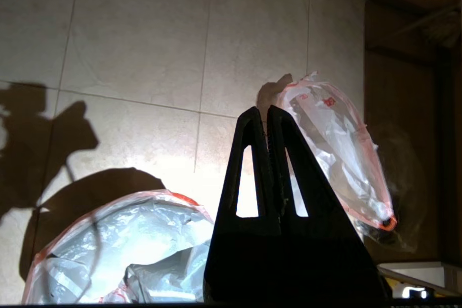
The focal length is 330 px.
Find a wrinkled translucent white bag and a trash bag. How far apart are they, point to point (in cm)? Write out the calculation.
Wrinkled translucent white bag: pixel (321, 108), depth ≈ 76.1 cm
Trash bag: pixel (144, 229), depth ≈ 46.6 cm
Gap across the image ≈ 38.3 cm
Depth gap = 76.1 - 46.6 = 29.5 cm
Straight-line distance = √(gap across the image² + depth gap²) = √(38.3² + 29.5²) = 48.3 cm
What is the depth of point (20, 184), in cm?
63.7
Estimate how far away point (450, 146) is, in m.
1.097
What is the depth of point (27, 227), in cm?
63.0
